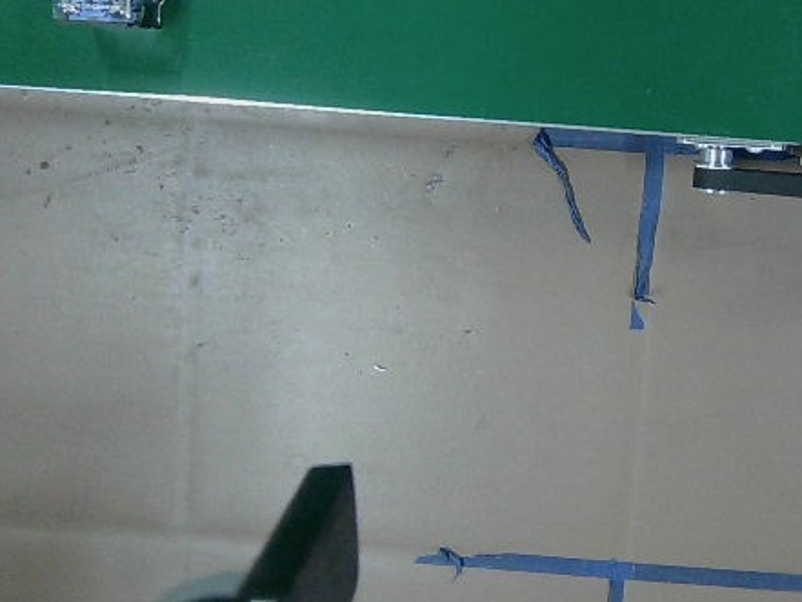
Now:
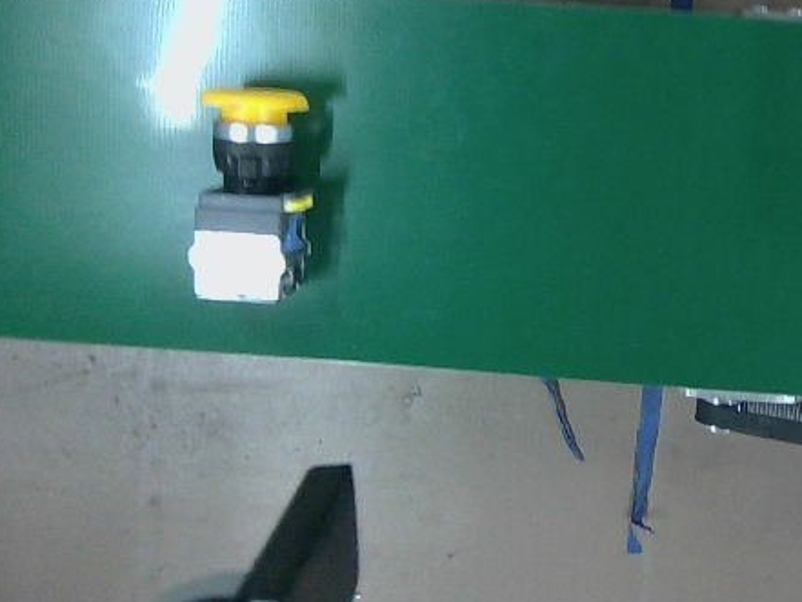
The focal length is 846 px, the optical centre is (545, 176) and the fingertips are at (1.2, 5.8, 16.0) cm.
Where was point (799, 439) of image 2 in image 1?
[787, 192]
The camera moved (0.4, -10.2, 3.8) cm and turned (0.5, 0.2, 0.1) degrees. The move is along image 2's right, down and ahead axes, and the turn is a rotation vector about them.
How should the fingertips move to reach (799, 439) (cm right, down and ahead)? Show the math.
Match in image 1: (787, 192)
Lens distortion: small
Without the rotation = (787, 192) rotated by (-0.5, -0.2, -0.1) degrees = (784, 199)
Disparity in y = 199 − 439 = -240 px
Pixels from centre = 199 − 176 = 23 px
Depth = (focal length × move down − pixels from centre × move ahead) ÷ disparity = (846 × (-10.2) − 23 × 3.8) ÷ (-240) = (-8629.2 − 87.4) ÷ (-240) = -8716.6 ÷ (-240) = 36.3 cm
Right of the camera = (x − centre x) × depth ÷ focal length = (799 − 545) × 36.3 ÷ 846 = 10.9 cm
Down from the camera = (y − centre y) × depth ÷ focal length = (439 − 176) × 36.3 ÷ 846 = 11.3 cm
Offset = (right, down, depth) − fingertips = (10.9, 11.3, 36.3) − (1.2, 5.8, 16.0) = (9.7, 5.5, 20.3) cm
Would the fingertips close on that exact spot? no
